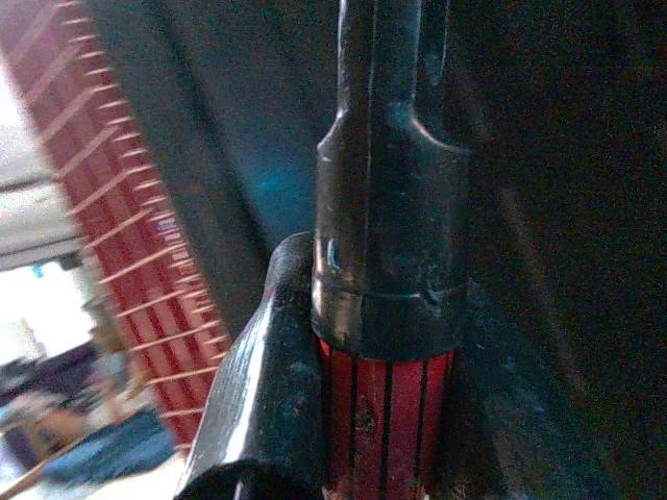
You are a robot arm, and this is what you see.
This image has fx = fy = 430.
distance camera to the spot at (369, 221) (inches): 2
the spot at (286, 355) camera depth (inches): 2
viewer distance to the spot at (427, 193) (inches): 2
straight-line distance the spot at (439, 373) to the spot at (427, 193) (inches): 1
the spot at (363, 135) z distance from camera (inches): 2
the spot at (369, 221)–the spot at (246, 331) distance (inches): 1
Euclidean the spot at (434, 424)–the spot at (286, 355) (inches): 1
